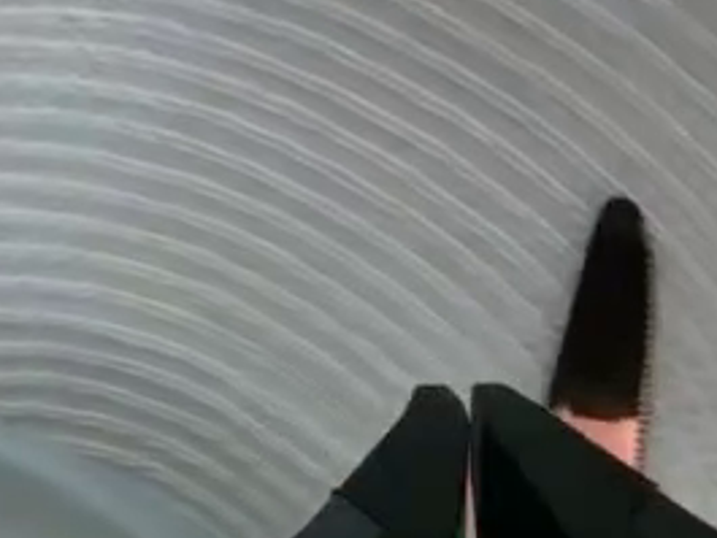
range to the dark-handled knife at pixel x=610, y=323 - 12.4 cm.
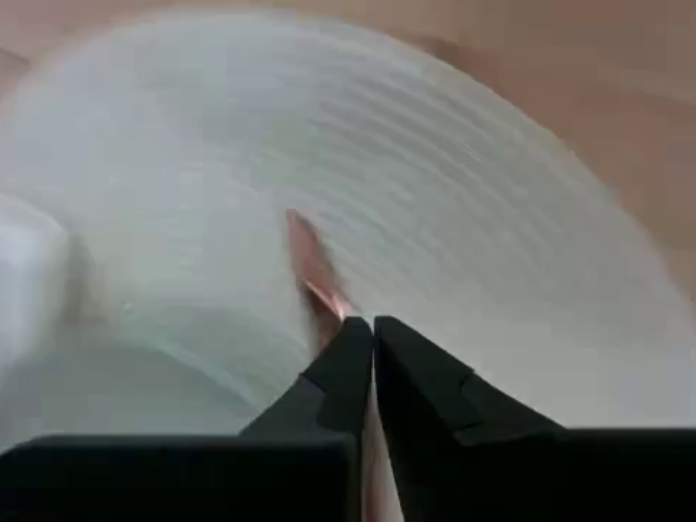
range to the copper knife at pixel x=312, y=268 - 16.8 cm.
